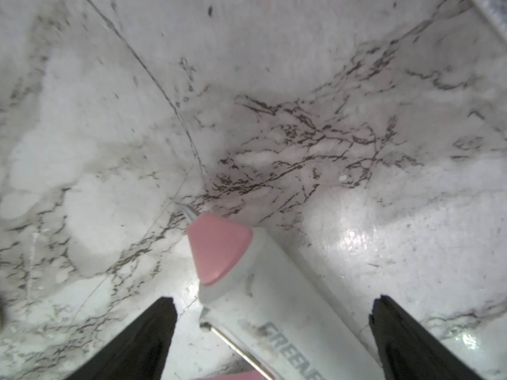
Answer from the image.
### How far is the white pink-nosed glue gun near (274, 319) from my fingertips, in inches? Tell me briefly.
Approximately 0.2 inches.

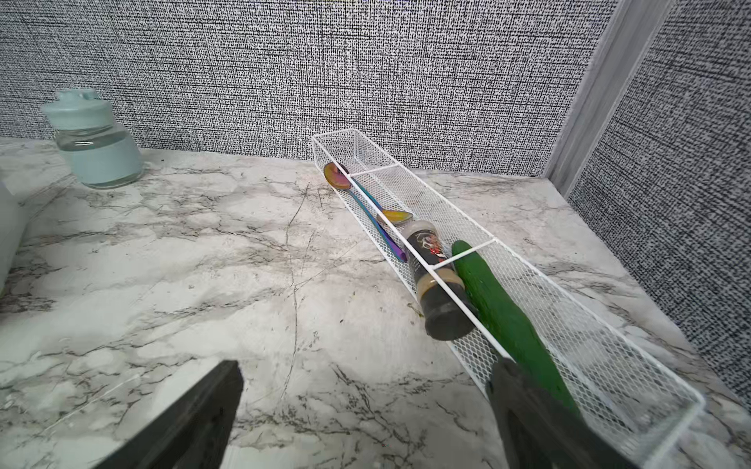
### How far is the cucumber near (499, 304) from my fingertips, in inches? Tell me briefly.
Approximately 6.0 inches.

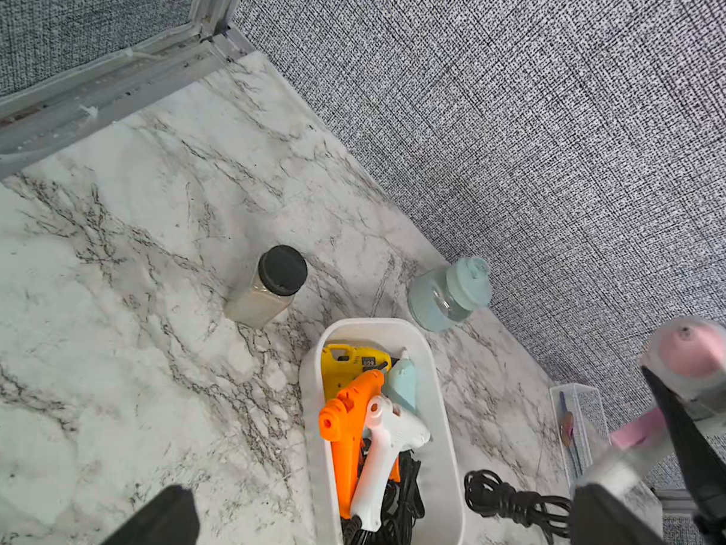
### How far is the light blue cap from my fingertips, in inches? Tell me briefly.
Approximately 17.6 inches.

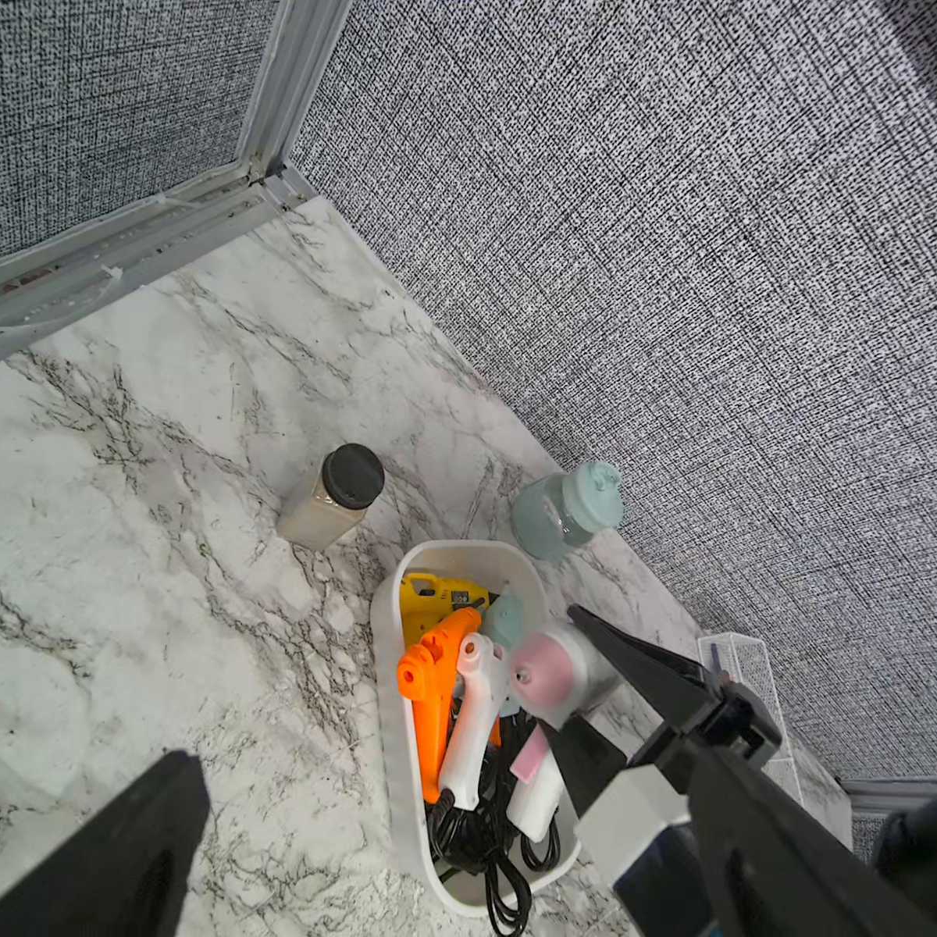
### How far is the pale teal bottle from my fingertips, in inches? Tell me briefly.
Approximately 17.7 inches.

